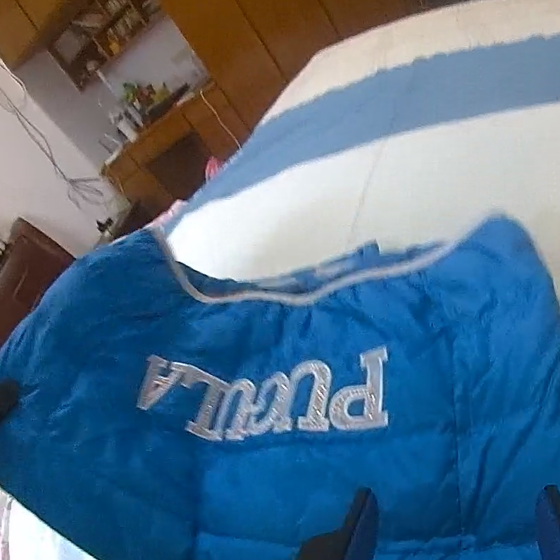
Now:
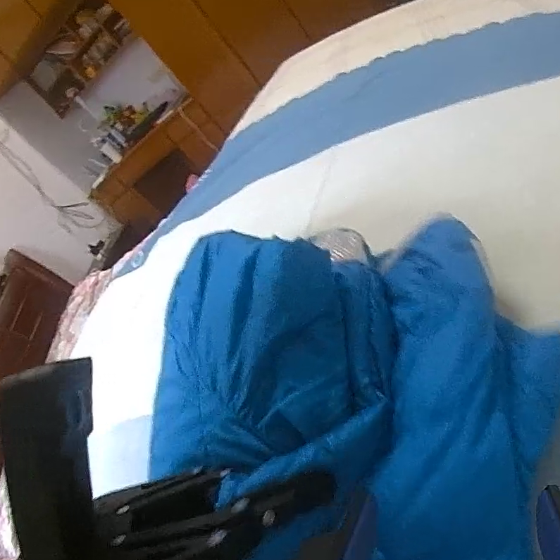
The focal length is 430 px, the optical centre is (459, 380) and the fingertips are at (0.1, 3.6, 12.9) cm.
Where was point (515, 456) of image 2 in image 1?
out of view
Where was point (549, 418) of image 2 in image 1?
out of view
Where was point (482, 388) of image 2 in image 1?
[555, 381]
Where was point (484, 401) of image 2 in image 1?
[557, 393]
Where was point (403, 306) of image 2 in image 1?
[467, 298]
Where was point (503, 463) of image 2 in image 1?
out of view
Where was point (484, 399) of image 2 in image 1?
[556, 391]
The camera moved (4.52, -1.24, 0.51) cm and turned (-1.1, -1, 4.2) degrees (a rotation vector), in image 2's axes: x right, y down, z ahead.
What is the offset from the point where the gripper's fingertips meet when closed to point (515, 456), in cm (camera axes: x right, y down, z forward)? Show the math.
Same point in image 1: out of view, so can't triangulate
Depth by eye ≈ 20.3 cm
Right of the camera = (x - centre x) * depth / focal length = (515 - 459) * 20.3 / 430 = 2.6 cm
Down from the camera = (y - centre y) * depth / focal length = (456 - 380) * 20.3 / 430 = 3.6 cm
Offset = (right, down, depth) - fingertips = (2.6, 3.6, 20.3) - (0.1, 3.6, 12.9) = (2.5, 0.0, 7.4) cm
Would closing now pinch that exact spot? no
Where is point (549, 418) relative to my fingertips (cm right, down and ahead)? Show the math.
Same point in image 1: out of view, so can't triangulate
Depth by eye ≈ 22.0 cm
Right of the camera = (x - centre x) * depth / focal length = (549 - 459) * 22.0 / 430 = 4.6 cm
Down from the camera = (y - centre y) * depth / focal length = (418 - 380) * 22.0 / 430 = 1.9 cm
Offset = (right, down, depth) - fingertips = (4.6, 1.9, 22.0) - (0.1, 3.6, 12.9) = (4.5, -1.7, 9.1) cm
Would closing now pinch that exact spot? no
